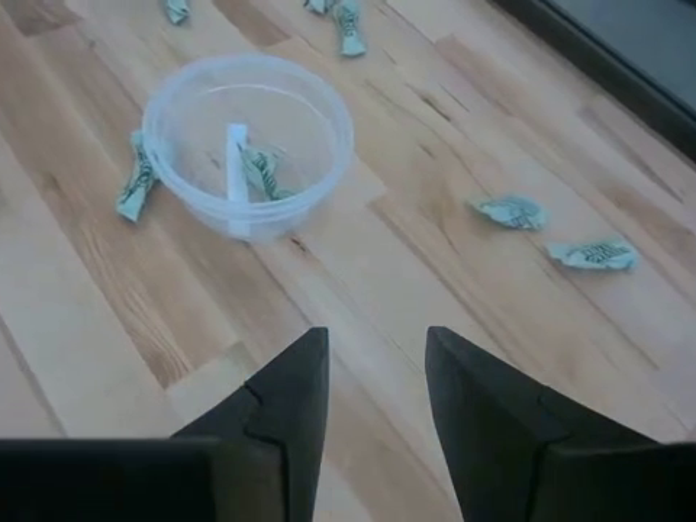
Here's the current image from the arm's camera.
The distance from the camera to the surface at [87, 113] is 0.289 m.
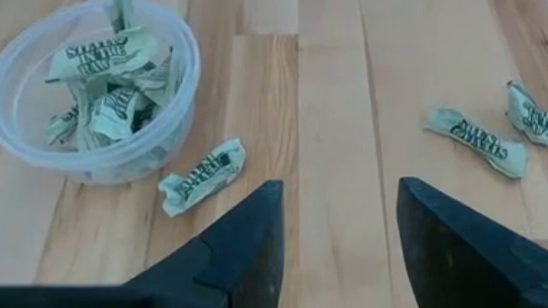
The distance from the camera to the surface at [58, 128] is 0.260 m.
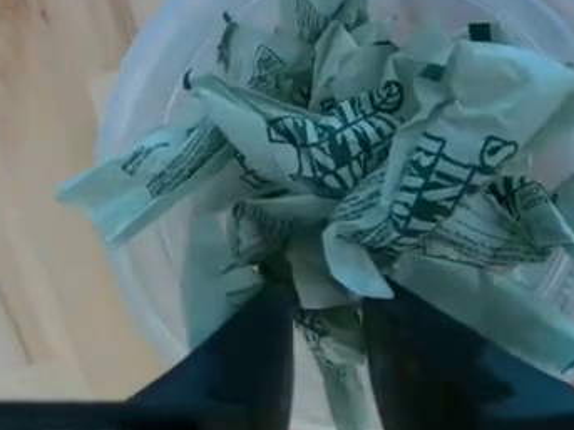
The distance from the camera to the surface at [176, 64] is 0.106 m.
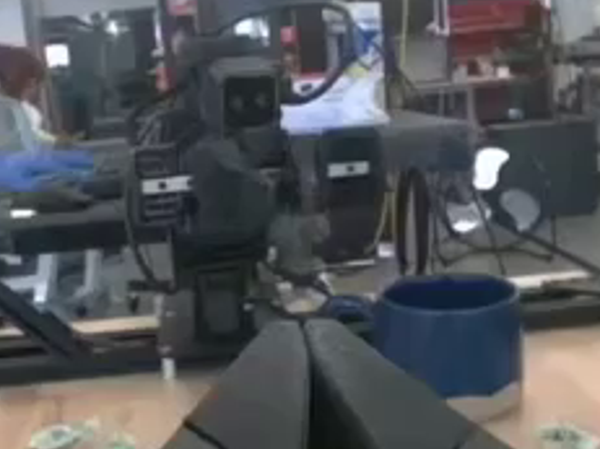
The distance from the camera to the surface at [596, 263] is 3.698 m.
